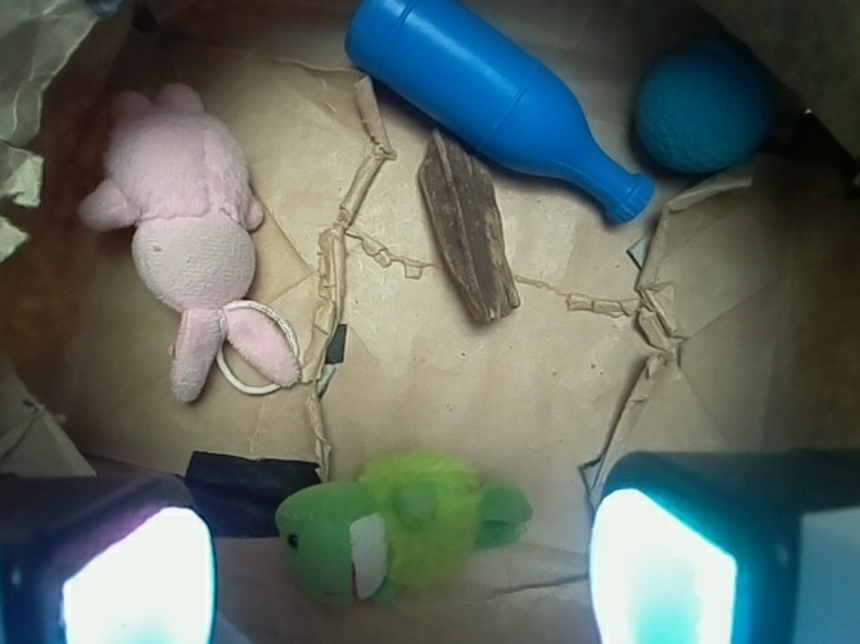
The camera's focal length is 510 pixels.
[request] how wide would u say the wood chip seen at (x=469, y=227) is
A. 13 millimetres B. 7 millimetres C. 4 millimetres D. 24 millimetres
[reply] D
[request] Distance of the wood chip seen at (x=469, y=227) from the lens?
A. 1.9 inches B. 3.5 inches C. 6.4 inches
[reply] C
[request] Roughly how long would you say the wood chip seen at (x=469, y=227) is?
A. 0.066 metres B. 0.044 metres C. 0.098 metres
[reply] A
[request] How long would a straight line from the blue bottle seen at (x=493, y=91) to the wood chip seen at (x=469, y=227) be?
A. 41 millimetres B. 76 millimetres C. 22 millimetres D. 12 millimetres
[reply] A
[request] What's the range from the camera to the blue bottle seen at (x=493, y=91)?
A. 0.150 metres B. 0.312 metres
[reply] A
